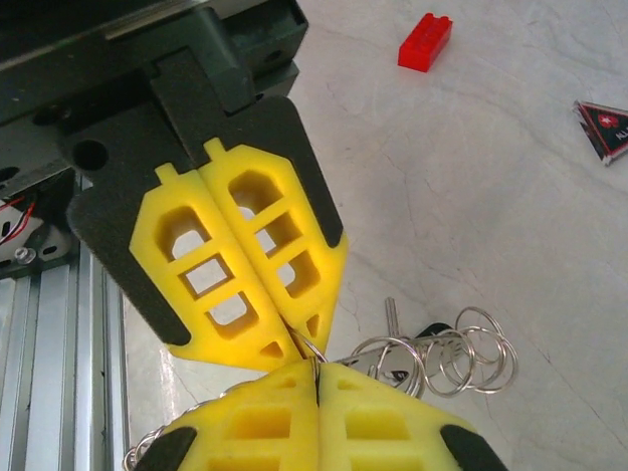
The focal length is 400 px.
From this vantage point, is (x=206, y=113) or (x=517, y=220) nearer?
(x=206, y=113)

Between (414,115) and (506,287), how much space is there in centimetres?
17.5

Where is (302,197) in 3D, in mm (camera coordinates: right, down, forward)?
(-3, -9, 93)

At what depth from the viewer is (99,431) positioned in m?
0.238

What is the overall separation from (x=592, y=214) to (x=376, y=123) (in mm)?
184

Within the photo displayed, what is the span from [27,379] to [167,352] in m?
0.095

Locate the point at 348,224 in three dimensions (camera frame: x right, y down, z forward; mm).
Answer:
(26, -8, 301)

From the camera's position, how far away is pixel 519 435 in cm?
21.7

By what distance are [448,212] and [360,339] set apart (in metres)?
0.120

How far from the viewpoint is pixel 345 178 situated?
32.5cm

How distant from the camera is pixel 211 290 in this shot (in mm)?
89

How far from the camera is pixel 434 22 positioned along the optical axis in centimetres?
39.7

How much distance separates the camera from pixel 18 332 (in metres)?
0.275

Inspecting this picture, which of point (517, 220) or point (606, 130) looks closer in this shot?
point (517, 220)

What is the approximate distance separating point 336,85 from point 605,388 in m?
0.322

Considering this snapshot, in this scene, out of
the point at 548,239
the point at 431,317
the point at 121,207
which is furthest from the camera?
the point at 548,239

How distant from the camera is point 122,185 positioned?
7.7 cm

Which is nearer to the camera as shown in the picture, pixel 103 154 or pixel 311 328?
pixel 103 154

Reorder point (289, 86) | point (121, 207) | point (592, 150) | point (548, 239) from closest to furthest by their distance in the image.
point (121, 207) < point (289, 86) < point (548, 239) < point (592, 150)

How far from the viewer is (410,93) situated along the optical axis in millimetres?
373

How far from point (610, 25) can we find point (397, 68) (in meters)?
0.224

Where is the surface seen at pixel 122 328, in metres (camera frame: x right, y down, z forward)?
(-0.134, 0.065, 0.272)

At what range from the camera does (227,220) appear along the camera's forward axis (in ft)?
0.284
